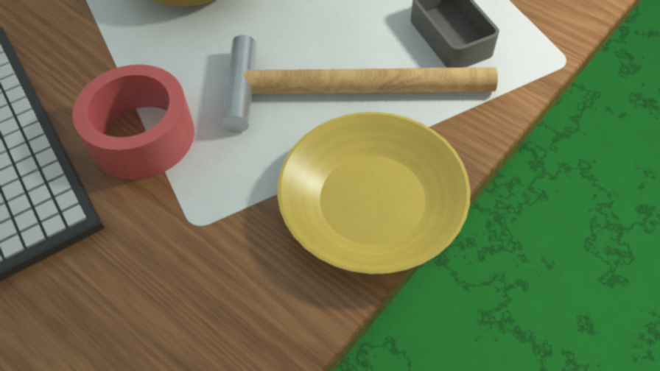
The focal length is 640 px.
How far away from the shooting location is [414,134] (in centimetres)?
60.6

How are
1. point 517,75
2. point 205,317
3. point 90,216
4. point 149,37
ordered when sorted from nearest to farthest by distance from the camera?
point 205,317 → point 90,216 → point 517,75 → point 149,37

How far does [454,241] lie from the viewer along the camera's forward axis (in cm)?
126.7

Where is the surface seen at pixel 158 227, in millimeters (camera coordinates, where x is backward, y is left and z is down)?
(-580, 156, 38)

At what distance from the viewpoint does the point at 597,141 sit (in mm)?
1393

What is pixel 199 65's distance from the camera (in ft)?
2.255

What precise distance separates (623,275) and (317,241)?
89.1 cm

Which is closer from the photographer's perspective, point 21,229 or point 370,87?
point 21,229

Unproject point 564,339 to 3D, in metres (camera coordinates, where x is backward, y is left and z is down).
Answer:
(-1.154, -0.425, 0.279)

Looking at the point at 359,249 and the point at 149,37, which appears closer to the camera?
the point at 359,249

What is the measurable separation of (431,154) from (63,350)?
36.1 cm

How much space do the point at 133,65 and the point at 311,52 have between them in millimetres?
188

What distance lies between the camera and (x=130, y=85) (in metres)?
0.628

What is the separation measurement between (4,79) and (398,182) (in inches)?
16.57

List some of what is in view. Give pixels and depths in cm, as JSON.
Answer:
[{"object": "tray", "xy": [457, 28], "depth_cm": 70.5}, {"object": "hammer", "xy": [335, 82], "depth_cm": 64.1}, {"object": "plate", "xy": [373, 192], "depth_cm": 58.9}]

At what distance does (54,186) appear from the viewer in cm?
58.6

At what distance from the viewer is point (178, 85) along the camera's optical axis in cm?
60.8

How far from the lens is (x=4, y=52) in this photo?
2.237 ft
